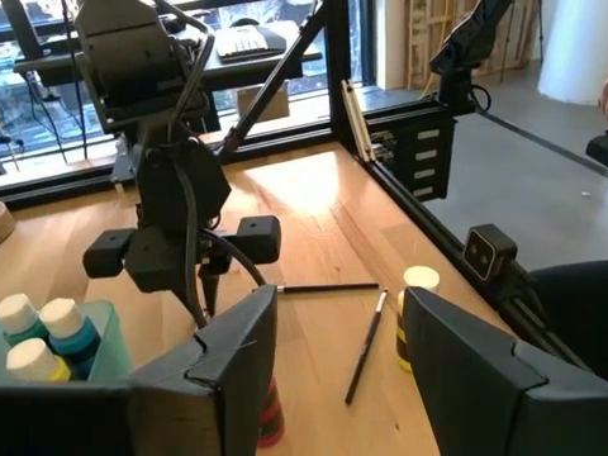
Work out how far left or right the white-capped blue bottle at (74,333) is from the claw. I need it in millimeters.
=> Left: 197 millimeters
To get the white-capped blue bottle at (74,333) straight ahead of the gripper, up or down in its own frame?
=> Down
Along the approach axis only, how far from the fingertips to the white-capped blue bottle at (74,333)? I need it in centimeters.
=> Around 19 centimeters
